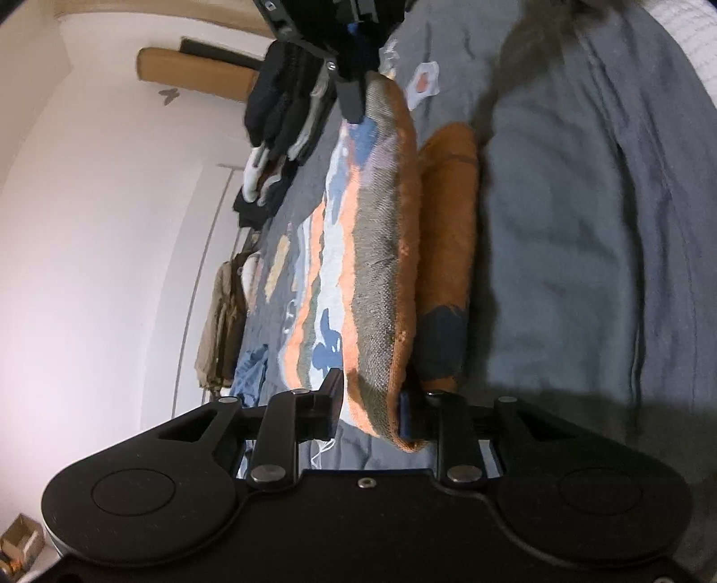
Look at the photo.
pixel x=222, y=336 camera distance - 138.0 cm
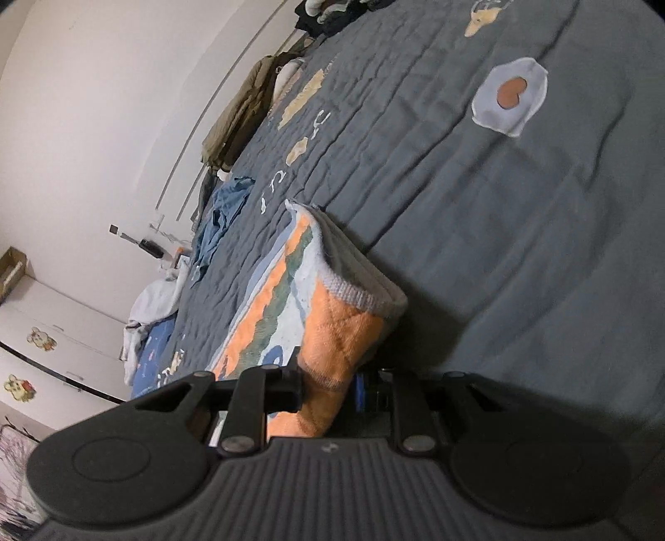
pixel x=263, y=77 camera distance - 120.1 cm
